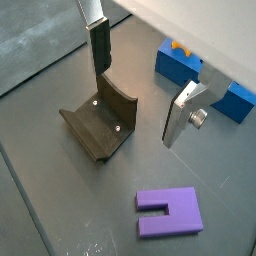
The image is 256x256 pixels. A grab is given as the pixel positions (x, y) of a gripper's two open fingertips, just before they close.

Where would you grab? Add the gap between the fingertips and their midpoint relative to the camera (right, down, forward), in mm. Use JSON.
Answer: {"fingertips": [[162, 184], [171, 246]], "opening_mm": 75, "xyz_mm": [70, 109, 264]}

